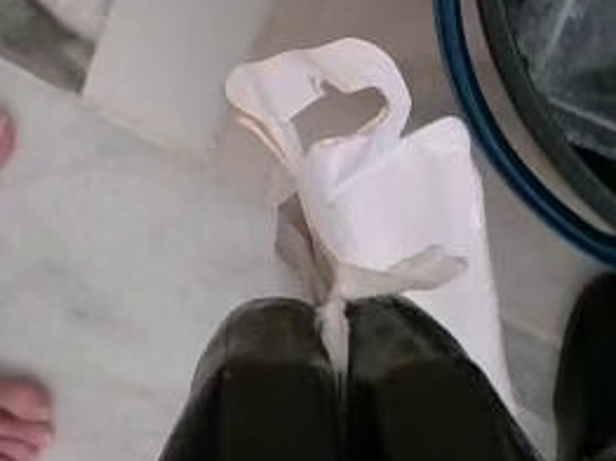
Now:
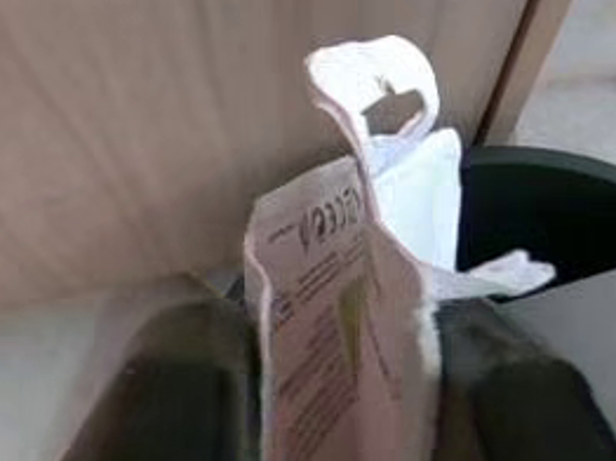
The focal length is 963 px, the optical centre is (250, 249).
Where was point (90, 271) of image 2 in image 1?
out of view
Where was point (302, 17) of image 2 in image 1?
out of view
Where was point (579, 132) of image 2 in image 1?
out of view
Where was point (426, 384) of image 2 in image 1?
on the gripper
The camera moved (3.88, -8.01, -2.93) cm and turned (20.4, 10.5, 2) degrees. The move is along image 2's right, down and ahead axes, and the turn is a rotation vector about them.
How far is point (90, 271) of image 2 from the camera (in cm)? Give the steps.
In image 1: out of view, so can't triangulate
Estimated depth ≈ 62.7 cm
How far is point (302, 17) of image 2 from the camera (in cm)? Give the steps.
In image 1: out of view, so can't triangulate
Estimated depth ≈ 39.4 cm
